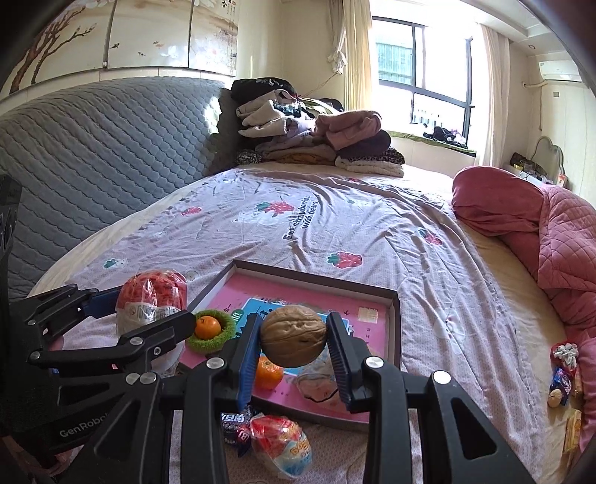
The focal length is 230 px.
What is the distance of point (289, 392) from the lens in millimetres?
237

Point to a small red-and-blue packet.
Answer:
(282,447)

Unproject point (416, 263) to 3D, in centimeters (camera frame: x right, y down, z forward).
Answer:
(26.6, 0.6, 45.6)

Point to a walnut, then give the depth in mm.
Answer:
[292,335], 97 mm

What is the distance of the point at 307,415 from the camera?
0.20m

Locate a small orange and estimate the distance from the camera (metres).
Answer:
(207, 328), 0.286 metres

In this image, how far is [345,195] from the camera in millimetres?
752

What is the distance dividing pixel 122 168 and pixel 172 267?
0.55 m

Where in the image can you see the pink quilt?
(559, 231)

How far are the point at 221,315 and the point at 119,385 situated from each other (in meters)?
0.26

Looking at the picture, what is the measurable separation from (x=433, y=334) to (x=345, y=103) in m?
2.62

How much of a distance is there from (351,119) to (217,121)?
74.5 centimetres

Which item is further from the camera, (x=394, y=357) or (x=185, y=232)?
(x=185, y=232)

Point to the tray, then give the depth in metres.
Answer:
[395, 328], 0.299 metres

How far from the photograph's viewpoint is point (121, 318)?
0.11m

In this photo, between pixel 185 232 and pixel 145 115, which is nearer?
pixel 185 232

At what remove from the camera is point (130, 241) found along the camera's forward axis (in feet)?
1.63

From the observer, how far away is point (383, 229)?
1.848ft

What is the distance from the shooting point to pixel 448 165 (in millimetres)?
2152

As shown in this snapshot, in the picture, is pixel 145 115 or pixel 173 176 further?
pixel 173 176

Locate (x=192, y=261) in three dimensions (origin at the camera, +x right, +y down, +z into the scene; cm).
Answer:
(-22.0, 0.1, 45.2)

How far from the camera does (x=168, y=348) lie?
0.11 meters
